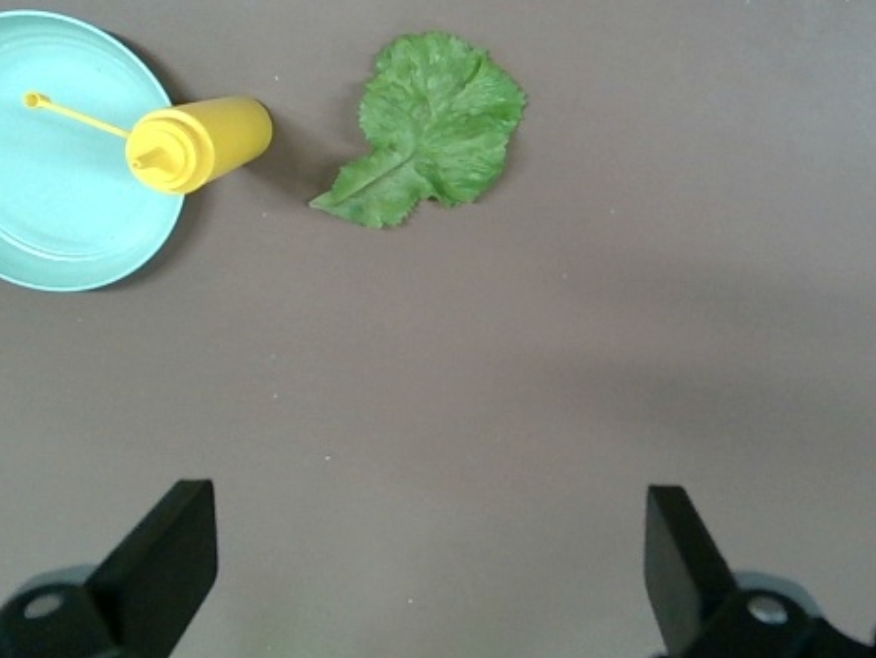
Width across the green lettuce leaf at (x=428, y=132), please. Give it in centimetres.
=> 11.2 centimetres
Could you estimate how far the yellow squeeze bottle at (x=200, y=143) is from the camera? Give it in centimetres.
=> 40.2 centimetres
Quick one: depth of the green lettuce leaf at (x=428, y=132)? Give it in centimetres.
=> 53.2 centimetres
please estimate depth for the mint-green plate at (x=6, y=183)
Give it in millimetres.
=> 537 millimetres
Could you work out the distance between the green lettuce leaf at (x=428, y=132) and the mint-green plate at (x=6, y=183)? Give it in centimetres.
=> 31.3 centimetres
